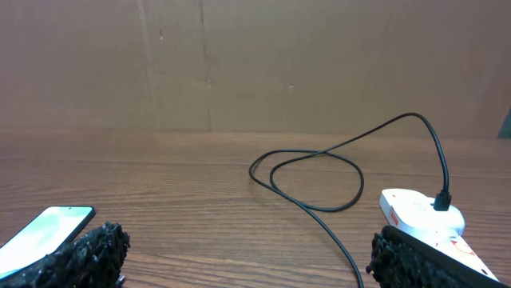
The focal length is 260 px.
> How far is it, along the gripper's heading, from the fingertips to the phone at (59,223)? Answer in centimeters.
about 20.1 cm
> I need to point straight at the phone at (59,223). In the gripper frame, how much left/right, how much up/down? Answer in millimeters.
left 268 mm, down 176 mm
